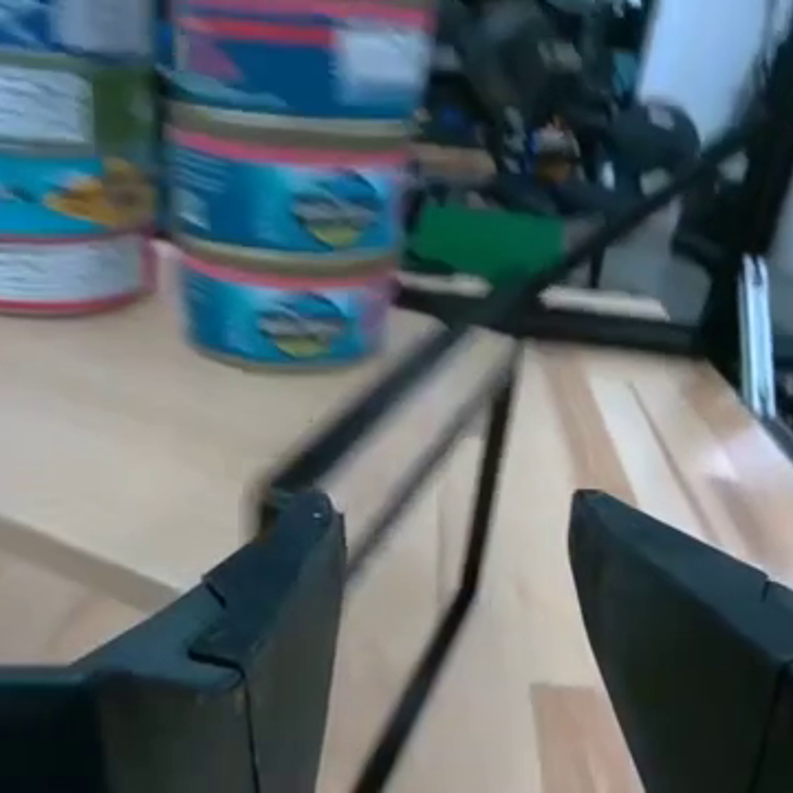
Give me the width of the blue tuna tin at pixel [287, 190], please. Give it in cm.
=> approximately 3.9 cm
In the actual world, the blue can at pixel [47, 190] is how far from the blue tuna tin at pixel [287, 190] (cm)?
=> approximately 8.3 cm
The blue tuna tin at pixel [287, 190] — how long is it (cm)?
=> approximately 7.5 cm
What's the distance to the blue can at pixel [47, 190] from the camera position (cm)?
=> approximately 23.3 cm
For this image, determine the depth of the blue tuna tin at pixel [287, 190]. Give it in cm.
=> approximately 21.7 cm
